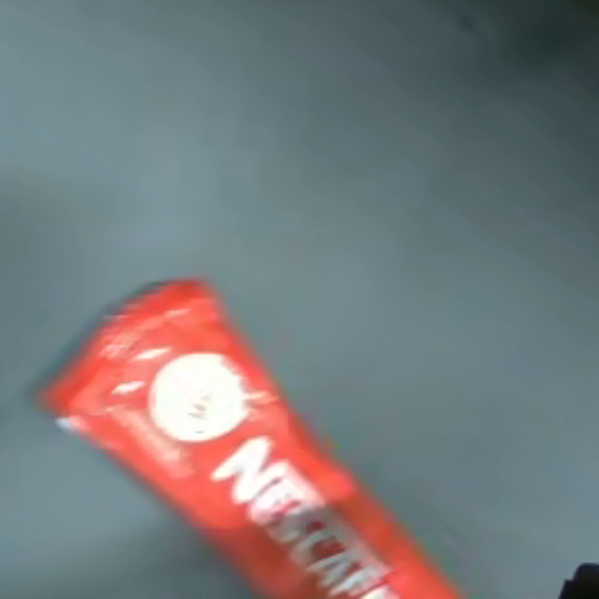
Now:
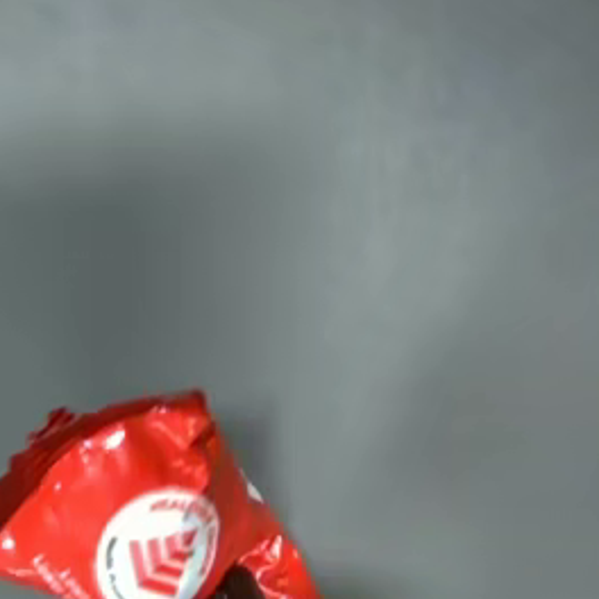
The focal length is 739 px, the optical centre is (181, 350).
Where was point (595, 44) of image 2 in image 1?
[343, 112]
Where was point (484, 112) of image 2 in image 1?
[268, 146]
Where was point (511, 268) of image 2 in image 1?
[279, 258]
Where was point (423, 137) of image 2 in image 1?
[226, 157]
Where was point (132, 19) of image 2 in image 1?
[28, 38]
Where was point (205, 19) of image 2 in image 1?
[81, 48]
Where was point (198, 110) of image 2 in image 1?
[69, 112]
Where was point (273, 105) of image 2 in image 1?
[124, 118]
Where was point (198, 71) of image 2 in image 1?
[72, 84]
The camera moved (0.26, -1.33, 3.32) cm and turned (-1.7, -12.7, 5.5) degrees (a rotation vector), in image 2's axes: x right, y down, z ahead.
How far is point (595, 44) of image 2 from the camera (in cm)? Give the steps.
Same point in image 1: (343, 112)
Lens distortion: small
With the camera's turn undone = (343, 112) rotated by (1.7, 12.7, -5.5) degrees = (501, 45)
Parallax in x = 501 - 595 = -94 px
Pixels from centre = 501 - 181 = 320 px
Depth = (focal length × move right - pixels from centre × move ahead) / parallax = (739 × 0.26 - 320 × 3.32) / (-94) = (192.14 - 1062.4) / (-94) = -870.26 / (-94) = 9.3 cm
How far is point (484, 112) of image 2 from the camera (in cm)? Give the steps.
Same point in image 1: (268, 146)
Lens distortion: small
With the camera's turn undone = (268, 146) rotated by (1.7, 12.7, -5.5) degrees = (420, 95)
Parallax in x = 420 - 484 = -64 px
Pixels from centre = 420 - 181 = 239 px
Depth = (focal length × move right - pixels from centre × move ahead) / parallax = (739 × 0.26 - 239 × 3.32) / (-64) = (192.14 - 793.48) / (-64) = -601.34 / (-64) = 9.4 cm
